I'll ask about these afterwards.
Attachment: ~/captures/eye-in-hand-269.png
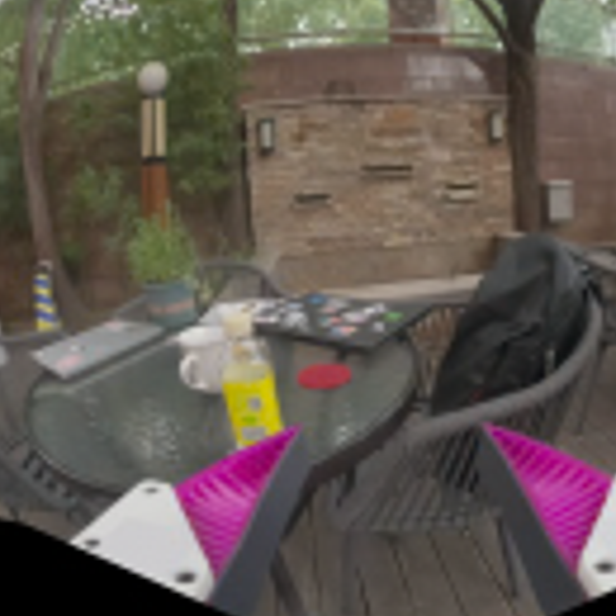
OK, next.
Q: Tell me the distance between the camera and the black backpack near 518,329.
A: It's 64.3 cm away.
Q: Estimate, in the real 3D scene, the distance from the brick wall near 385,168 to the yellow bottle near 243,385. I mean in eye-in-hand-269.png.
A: It's about 361.3 cm.
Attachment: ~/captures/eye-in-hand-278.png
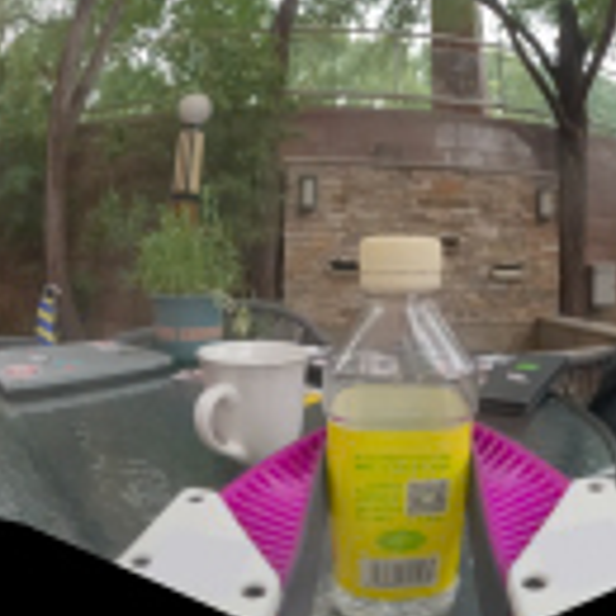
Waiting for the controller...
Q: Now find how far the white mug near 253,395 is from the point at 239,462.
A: roughly 6.8 cm
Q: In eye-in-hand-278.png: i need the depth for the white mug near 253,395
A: Depth: 31.0 cm.
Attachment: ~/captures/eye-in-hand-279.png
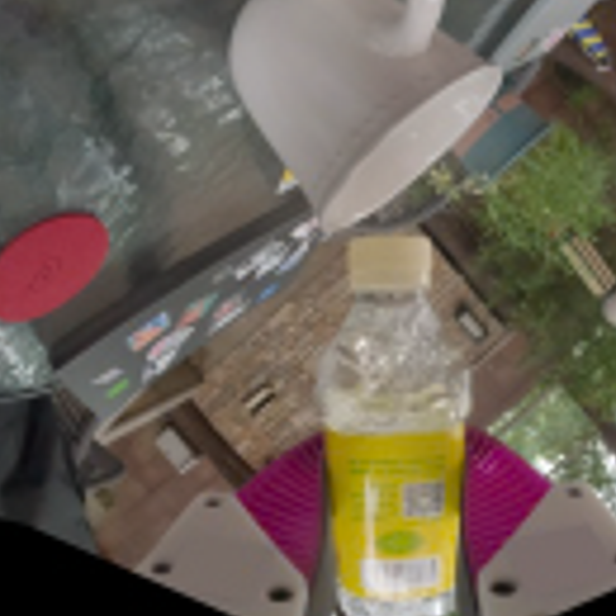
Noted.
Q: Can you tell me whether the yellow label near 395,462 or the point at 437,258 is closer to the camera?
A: The yellow label near 395,462 sits closer.
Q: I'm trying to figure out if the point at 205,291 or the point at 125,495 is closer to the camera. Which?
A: It's the point at 205,291.
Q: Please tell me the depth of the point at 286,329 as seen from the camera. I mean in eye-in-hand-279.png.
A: I'd say 361.7 cm.
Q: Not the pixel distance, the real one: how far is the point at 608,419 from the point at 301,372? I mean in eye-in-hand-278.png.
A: It's about 46.8 cm.
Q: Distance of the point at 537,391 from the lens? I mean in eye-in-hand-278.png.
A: The depth is 42.6 cm.
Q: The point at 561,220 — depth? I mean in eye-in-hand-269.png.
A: Close to 382.4 cm.
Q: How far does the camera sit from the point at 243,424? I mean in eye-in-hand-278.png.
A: The depth is 31.4 cm.
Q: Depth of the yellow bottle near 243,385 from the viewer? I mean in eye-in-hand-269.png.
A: 46.1 cm.
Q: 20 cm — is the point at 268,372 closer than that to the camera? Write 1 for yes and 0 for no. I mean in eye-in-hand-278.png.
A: 0
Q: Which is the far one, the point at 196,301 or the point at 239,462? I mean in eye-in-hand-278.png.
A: That's the point at 196,301.
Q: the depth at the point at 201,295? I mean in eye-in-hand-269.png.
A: It's 106.9 cm away.
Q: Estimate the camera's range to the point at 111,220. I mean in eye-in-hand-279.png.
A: I'd estimate 23.6 cm.
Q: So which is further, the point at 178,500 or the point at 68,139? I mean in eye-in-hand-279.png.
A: The point at 178,500 lies farther out.
